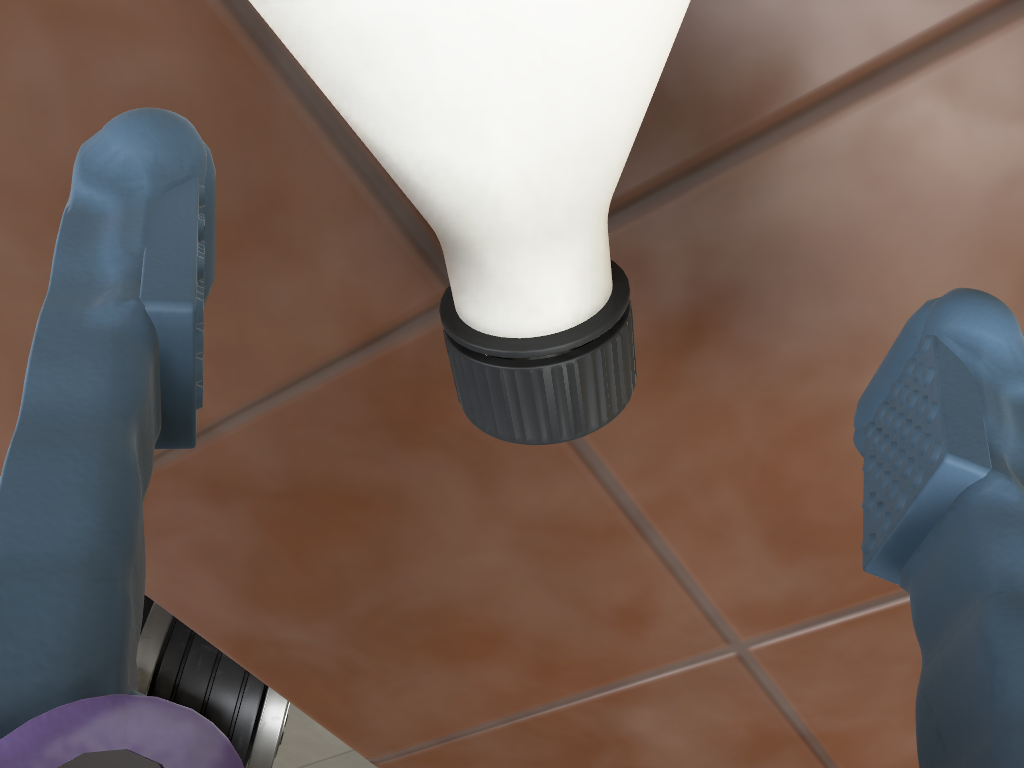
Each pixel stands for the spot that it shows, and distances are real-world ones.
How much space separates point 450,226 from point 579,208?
0.020 m

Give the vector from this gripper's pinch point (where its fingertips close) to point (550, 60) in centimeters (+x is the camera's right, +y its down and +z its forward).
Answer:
(-0.3, -2.3, -3.0)

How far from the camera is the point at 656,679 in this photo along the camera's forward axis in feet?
0.948

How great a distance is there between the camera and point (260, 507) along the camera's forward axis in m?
0.246

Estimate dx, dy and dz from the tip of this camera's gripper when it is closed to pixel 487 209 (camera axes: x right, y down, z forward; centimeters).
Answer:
(-1.1, -1.0, -0.7)

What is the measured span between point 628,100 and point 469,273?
3.8 centimetres

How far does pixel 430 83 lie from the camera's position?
107mm

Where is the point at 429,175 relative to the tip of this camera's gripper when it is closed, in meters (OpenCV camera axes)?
(-0.019, -0.014, -0.011)

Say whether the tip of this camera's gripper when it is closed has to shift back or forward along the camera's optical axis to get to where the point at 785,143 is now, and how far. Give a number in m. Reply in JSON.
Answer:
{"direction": "forward", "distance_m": 0.041}

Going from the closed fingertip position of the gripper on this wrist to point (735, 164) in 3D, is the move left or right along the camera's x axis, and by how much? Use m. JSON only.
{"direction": "right", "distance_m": 0.037}

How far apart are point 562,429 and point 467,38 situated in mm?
74

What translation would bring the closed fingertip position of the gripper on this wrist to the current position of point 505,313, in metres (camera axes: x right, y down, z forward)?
(-0.009, 0.004, 0.010)

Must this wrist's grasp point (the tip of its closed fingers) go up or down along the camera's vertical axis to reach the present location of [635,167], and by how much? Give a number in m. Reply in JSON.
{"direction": "up", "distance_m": 0.028}

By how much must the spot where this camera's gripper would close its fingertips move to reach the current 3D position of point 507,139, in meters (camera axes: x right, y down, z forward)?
(-0.008, -0.016, -0.020)

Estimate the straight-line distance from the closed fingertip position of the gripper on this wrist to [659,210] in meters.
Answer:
0.059

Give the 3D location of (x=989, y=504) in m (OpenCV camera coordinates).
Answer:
(0.054, 0.014, 0.101)

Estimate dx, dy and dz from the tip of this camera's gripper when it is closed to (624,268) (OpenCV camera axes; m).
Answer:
(0.017, -0.010, 0.060)

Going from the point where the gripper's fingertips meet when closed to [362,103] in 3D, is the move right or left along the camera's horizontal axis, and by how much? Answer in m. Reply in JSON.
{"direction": "left", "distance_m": 0.027}

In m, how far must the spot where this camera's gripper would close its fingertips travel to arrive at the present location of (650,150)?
0.056

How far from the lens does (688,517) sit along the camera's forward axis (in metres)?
0.242
